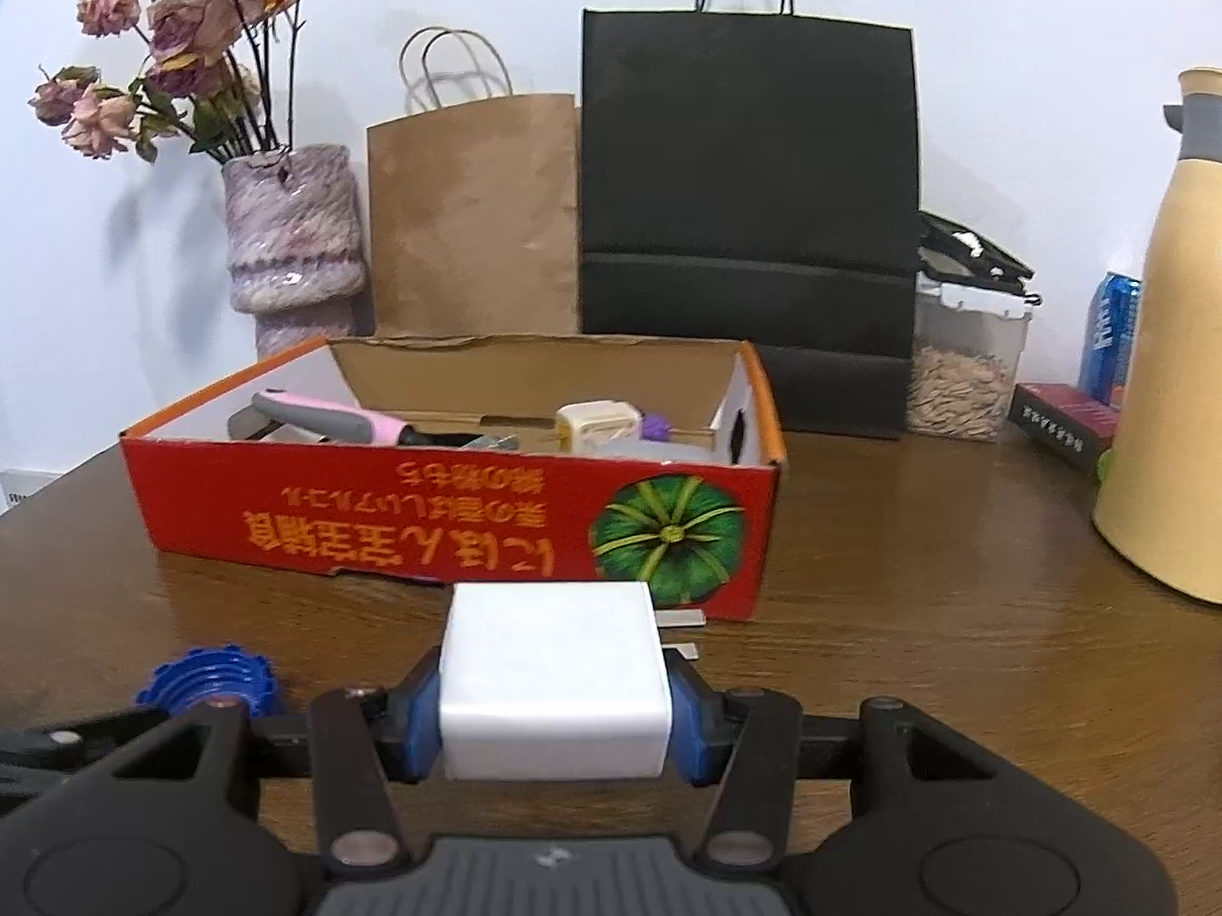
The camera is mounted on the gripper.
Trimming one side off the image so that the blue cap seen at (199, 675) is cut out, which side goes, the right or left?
Left
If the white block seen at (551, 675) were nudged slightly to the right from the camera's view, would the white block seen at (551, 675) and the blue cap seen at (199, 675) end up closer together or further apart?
Further apart
